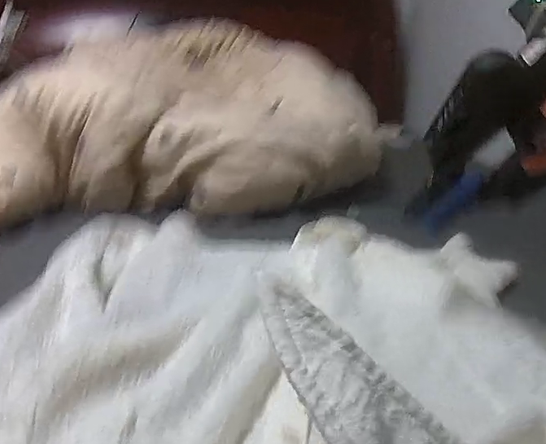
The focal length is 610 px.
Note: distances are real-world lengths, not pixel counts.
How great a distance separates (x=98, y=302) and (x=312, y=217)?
463mm

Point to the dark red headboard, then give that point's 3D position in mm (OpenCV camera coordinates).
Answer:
(195, 8), at (-282, -738, 1989)

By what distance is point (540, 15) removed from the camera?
13.85 inches

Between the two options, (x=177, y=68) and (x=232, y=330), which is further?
(x=177, y=68)

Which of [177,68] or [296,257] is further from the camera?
[177,68]

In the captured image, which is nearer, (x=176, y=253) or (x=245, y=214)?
(x=176, y=253)

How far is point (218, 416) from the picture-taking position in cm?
33.4

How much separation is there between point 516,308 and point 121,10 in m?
1.785

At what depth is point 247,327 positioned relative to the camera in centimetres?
44.5

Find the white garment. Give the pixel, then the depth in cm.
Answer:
[163, 359], 40.9 cm

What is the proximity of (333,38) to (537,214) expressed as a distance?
1.317 metres

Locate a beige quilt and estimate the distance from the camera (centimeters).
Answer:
[133, 132], 83.7 centimeters

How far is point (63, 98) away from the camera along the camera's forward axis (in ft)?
2.715

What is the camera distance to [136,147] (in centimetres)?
84.7

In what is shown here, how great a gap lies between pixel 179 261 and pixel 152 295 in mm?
93

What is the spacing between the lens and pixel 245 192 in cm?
82.5

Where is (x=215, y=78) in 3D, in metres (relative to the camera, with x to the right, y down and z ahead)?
(-0.125, -0.299, 1.234)

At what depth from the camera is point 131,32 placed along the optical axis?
77.11 inches

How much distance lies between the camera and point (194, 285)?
22.59 inches

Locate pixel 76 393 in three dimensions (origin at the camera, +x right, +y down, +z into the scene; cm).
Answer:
(-12.0, 9.6, 33.6)
